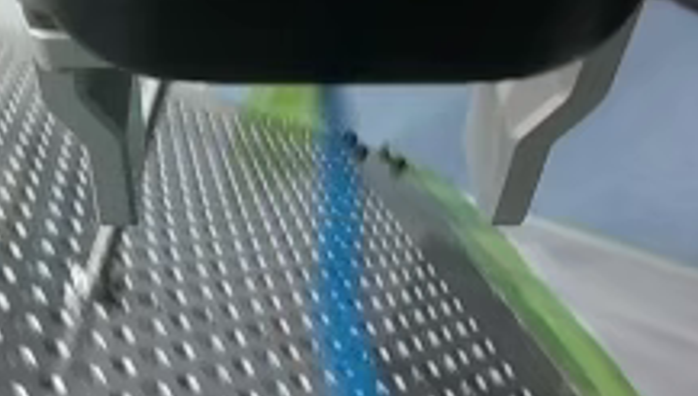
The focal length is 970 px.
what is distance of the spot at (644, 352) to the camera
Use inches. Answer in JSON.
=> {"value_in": 20.5}
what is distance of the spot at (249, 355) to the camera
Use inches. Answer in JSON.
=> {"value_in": 12.7}
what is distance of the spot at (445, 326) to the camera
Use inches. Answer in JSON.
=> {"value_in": 16.9}
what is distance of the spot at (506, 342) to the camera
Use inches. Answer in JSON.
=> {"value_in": 17.2}
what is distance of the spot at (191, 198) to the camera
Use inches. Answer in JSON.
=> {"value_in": 18.2}
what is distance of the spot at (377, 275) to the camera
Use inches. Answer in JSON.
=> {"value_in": 17.9}
